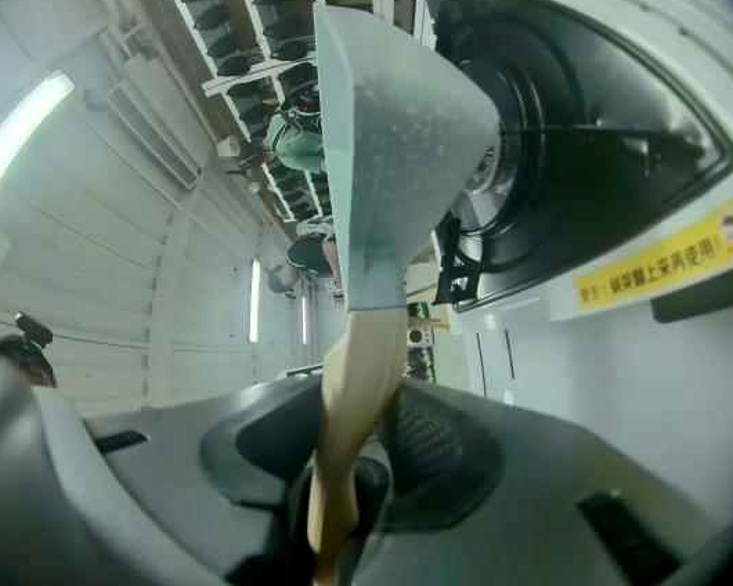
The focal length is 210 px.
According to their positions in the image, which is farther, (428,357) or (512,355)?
(428,357)

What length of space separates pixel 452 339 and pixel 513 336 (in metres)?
2.396

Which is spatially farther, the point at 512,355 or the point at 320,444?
the point at 512,355

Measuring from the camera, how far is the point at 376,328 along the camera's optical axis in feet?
0.254

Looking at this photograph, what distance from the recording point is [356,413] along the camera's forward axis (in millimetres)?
77

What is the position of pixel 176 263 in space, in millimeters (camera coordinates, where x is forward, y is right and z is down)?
(1481, -1759, -249)

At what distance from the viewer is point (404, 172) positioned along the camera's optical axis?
0.220 ft

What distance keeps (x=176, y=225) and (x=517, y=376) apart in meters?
2.570

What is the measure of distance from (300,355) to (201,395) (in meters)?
2.598

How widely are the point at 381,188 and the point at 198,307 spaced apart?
2.707 m

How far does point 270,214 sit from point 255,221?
35.2cm

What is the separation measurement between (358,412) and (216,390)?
9.645ft

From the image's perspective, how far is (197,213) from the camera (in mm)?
1913

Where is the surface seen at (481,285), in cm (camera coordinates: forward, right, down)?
(14.9, 8.8, -0.5)

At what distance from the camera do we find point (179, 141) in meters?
1.199

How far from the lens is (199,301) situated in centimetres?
198.6

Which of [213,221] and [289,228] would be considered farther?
[289,228]

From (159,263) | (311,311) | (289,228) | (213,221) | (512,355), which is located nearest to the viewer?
(512,355)

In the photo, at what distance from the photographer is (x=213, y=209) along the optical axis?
7.282 feet

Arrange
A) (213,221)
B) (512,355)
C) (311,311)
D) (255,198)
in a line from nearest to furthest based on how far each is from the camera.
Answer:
(512,355), (213,221), (255,198), (311,311)

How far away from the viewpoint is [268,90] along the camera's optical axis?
3.597 feet

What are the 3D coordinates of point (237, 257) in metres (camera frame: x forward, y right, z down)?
(2.834, -1.994, -0.526)

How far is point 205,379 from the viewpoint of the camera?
1917 mm
